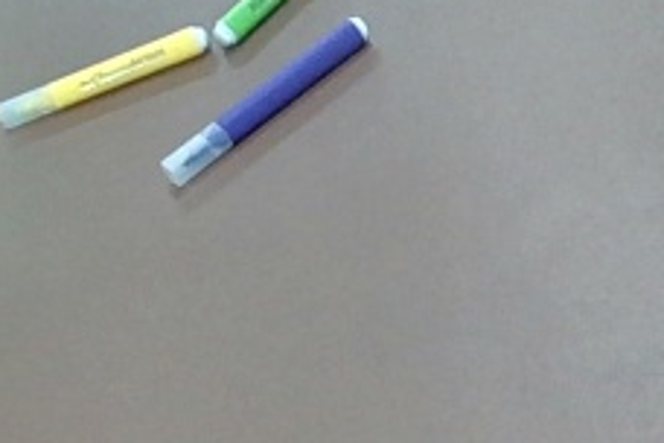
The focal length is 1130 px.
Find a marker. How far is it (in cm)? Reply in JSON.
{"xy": [345, 42], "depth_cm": 59.2}
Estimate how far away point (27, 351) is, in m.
0.521
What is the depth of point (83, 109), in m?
0.651
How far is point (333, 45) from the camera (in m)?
0.591
